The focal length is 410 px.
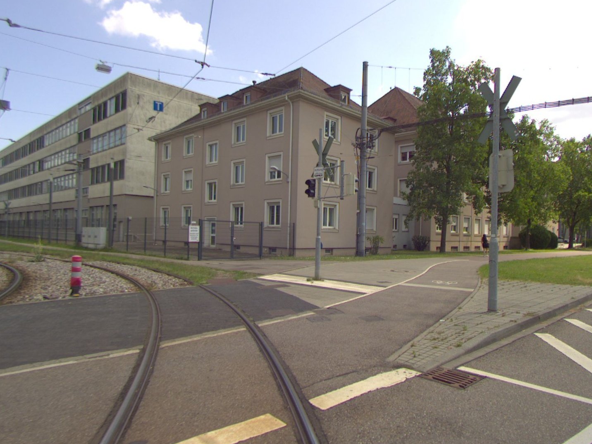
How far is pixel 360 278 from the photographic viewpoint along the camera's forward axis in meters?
12.6

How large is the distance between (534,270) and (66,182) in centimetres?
6188

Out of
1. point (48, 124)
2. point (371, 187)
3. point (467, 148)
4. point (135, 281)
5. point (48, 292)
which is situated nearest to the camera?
point (48, 292)

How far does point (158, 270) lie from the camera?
1515 centimetres

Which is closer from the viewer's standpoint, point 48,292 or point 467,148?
point 48,292

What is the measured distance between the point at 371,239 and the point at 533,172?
18.1 m

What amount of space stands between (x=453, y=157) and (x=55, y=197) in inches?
2321

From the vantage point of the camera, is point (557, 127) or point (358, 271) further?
point (557, 127)

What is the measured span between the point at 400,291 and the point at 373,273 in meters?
4.42

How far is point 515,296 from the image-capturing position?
9.41 metres

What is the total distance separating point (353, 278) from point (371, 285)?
4.68ft

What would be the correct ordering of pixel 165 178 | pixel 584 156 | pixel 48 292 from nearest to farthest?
pixel 48 292 < pixel 165 178 < pixel 584 156

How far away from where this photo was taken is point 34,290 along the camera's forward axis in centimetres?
953

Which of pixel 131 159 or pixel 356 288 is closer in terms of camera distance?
pixel 356 288

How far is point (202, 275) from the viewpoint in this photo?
41.9ft

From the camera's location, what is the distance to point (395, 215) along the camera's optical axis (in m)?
39.8

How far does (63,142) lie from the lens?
6186 cm

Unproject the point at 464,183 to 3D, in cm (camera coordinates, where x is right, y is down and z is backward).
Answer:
(1234, -269, -2968)

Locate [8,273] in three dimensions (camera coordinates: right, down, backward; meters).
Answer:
(-8.84, 1.53, -13.00)

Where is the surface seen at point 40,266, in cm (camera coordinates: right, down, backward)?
(-925, 157, -1527)

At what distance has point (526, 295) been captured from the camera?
9452 millimetres

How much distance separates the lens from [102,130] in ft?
167

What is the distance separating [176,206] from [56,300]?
97.0 feet
